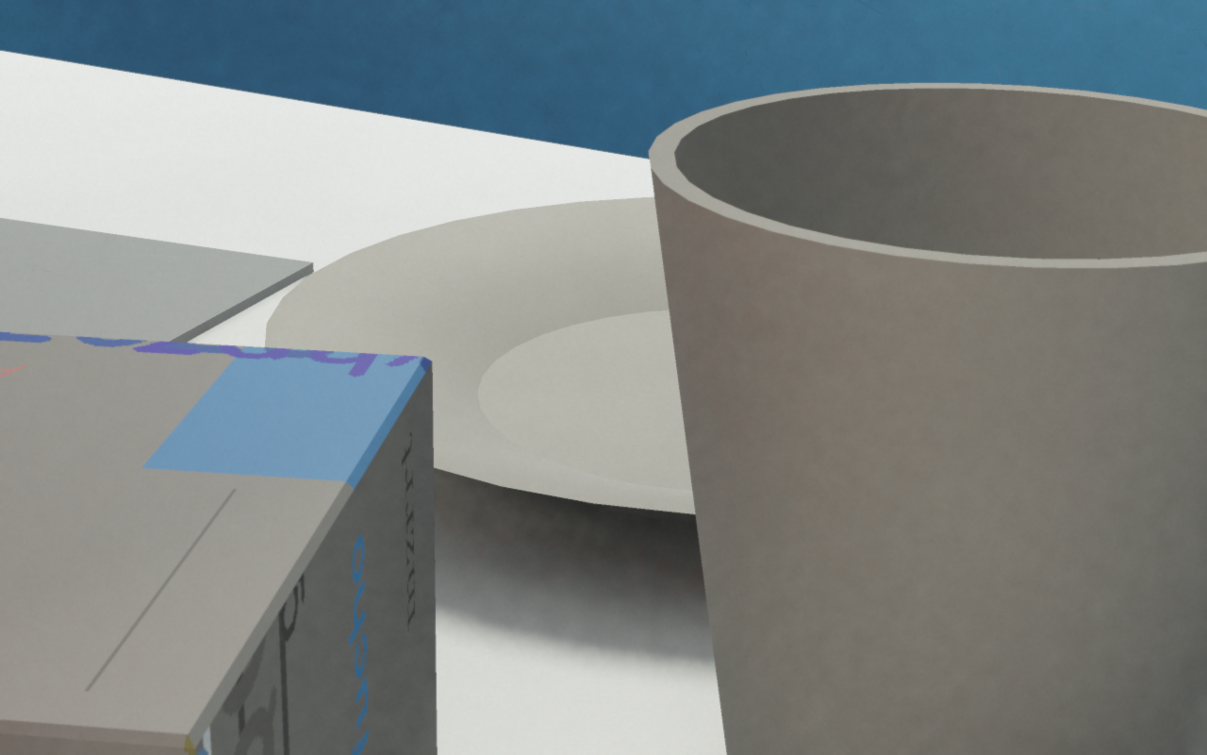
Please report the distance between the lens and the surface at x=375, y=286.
Approximately 45.0 centimeters.
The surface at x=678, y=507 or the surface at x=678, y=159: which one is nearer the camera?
The surface at x=678, y=159.
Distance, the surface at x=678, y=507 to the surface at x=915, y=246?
Approximately 5.8 centimeters.
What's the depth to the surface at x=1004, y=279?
Approximately 23.4 centimeters.
